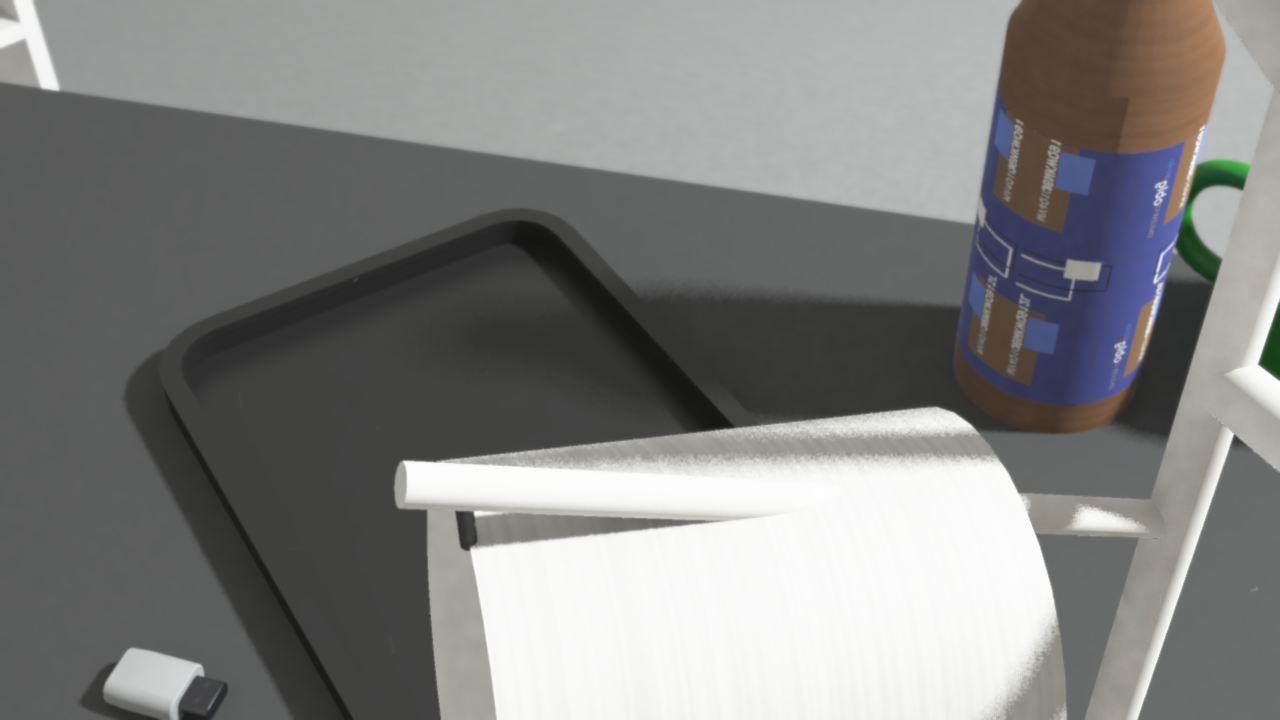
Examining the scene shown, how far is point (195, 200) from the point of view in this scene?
0.69 meters

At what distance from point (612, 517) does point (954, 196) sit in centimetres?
201.5

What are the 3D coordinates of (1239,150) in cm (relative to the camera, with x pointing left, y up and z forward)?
(-83.7, 29.2, 225.5)

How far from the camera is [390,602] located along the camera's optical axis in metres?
0.53

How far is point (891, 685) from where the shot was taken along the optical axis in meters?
0.23

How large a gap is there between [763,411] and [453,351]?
121mm

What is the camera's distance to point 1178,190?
1.706 feet

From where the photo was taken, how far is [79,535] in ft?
1.82

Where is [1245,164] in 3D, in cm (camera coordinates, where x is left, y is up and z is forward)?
(-22.0, 7.1, 58.8)

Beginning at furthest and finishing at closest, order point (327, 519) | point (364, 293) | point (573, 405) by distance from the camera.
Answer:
point (364, 293)
point (573, 405)
point (327, 519)

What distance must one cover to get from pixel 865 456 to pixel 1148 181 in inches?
11.63

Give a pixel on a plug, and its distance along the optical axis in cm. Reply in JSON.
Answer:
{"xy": [163, 687], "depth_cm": 49.7}

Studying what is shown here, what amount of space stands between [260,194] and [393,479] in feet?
0.61

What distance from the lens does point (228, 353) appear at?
0.62 meters

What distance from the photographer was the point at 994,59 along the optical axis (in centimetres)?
243.3

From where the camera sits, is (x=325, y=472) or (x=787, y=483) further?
(x=325, y=472)

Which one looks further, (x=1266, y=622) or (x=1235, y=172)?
(x=1235, y=172)

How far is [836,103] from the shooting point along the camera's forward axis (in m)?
2.35
